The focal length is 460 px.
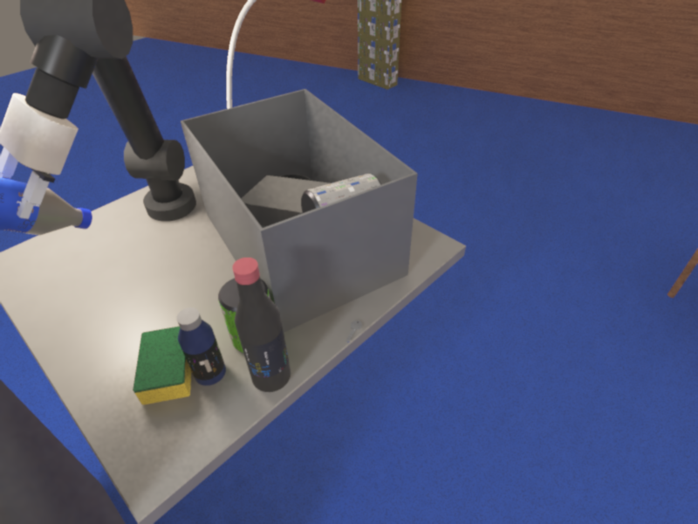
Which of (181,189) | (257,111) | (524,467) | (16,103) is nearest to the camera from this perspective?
(16,103)

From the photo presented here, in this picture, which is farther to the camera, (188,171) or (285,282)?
(188,171)

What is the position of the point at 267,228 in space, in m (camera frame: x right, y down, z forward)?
(-0.109, -0.045, 0.620)

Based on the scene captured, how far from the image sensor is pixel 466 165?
2.831 m

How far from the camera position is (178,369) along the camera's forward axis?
67.2 centimetres

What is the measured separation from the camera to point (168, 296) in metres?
0.833

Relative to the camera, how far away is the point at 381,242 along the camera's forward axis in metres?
0.763

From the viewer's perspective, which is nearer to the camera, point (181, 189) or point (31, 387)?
point (181, 189)

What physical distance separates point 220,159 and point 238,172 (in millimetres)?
52

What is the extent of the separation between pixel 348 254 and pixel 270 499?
3.471 ft

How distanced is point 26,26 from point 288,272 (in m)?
0.430

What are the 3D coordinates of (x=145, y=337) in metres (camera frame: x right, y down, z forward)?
(-0.316, 0.117, 0.717)

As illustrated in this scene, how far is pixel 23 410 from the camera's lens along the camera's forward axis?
1073 mm

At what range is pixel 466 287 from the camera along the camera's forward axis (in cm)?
208.3

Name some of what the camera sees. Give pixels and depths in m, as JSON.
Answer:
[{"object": "sponge", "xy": [161, 368], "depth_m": 0.675}, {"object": "bottle", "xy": [260, 329], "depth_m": 0.591}]

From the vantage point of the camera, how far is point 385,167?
779mm

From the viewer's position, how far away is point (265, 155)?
3.248 feet

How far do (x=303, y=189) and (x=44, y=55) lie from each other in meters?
0.398
